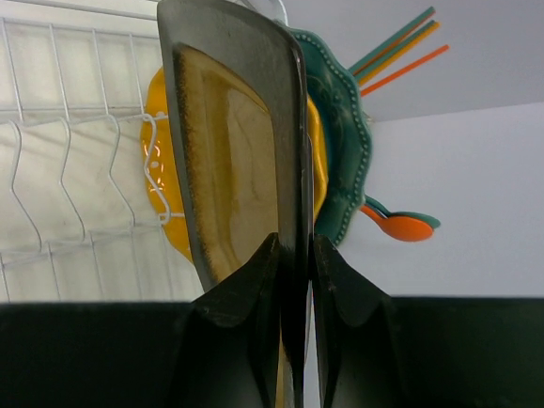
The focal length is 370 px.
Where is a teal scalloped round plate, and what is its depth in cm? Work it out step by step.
Location: (333, 89)
Edge pixels: (324, 42), (348, 224)
Size in the image = sqrt((348 - 324)**2 + (224 - 42)**2) = 184 px
Actual size ~ 12.5 cm
Distance from the camera = focal length * actual size / size in the image = 370 * 12.5 / 184 = 25.1 cm
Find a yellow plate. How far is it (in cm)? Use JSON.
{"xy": [162, 163], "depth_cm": 33.0}
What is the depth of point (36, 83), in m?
0.28
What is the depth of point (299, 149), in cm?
10.8
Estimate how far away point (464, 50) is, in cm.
40.1
